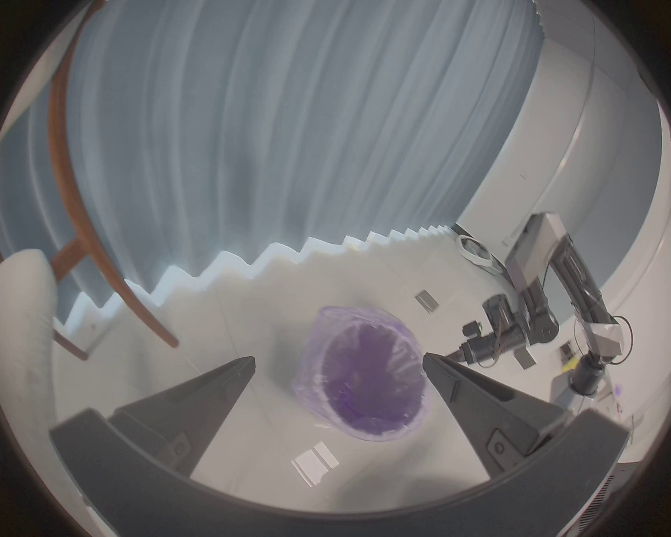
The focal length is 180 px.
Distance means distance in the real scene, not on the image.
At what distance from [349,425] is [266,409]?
0.264m

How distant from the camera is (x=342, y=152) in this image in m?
0.603

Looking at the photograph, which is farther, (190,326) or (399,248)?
(399,248)

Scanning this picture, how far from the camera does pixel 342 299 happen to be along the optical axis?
2.319 feet

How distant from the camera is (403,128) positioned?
1.994 feet

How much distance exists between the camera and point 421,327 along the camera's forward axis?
2.371 ft

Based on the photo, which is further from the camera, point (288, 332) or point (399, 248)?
point (399, 248)

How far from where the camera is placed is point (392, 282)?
34.45 inches

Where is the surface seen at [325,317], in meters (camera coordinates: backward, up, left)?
(-0.345, -0.093, 0.019)

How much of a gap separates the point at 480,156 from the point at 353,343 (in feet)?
5.421

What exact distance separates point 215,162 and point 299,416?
0.707 m

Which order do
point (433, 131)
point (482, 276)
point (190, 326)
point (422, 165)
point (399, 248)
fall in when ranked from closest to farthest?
point (190, 326), point (433, 131), point (422, 165), point (399, 248), point (482, 276)

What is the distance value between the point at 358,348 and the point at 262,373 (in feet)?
0.918

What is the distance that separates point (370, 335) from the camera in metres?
0.355

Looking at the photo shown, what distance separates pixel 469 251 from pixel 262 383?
190.1 centimetres

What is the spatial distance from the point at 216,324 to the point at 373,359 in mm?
456

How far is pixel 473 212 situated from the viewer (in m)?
1.647

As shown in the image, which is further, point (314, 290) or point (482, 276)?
point (482, 276)

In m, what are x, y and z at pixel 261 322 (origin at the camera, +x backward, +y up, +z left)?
(-0.534, -0.167, 0.231)

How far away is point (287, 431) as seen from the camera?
345 millimetres

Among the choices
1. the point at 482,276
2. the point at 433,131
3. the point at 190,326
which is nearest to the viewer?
the point at 190,326

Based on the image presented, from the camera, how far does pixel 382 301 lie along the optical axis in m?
0.763

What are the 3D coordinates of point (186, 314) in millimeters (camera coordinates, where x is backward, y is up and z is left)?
(-455, -141, 459)
